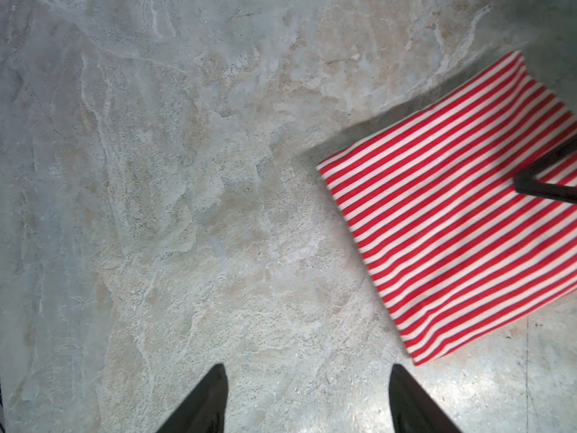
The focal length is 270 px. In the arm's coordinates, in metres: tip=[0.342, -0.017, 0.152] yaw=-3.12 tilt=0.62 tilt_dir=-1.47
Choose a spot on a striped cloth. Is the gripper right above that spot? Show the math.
Striped cloth: at (472, 251)
Going straight down, the gripper lands at: (314, 310)
Gap right in the image ≈ 0.136 m
Gap up in the image ≈ 0.047 m
Image right, in the arm's axes = (cos(yaw), sin(yaw)) = (cos(-3.12), sin(-3.12)) = (-1.000, -0.022)
Image up, in the arm's axes = (-sin(yaw), cos(yaw)) = (0.022, -1.000)
Move = gap right × image right + gap up × image up = 0.136 × (-1.000, -0.022) + 0.047 × (0.022, -1.000) = (-0.135, -0.050) m
Target = tip + move = (0.342, -0.017) + (-0.135, -0.050) = (0.207, -0.067) m
Length of the move = √((-0.135)² + (-0.050)²) = 0.144 m
Lined up (within 0.02 m)? 0.144 ≥ 0.02, so no
